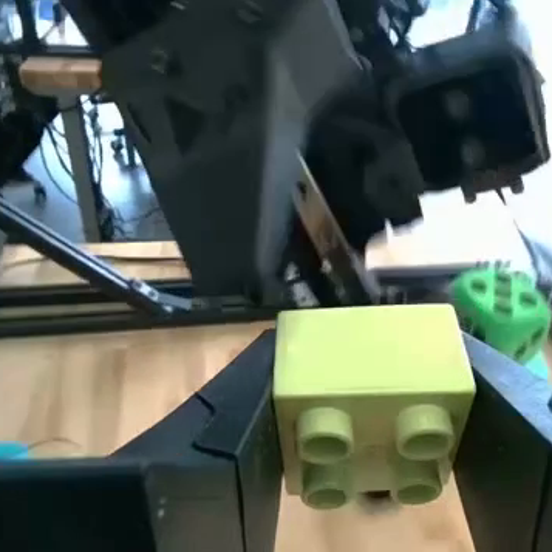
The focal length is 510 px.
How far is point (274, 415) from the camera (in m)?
0.080
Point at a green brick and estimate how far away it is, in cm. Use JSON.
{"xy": [374, 387], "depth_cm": 7.5}
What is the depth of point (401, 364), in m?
0.078
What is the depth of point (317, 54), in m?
0.118
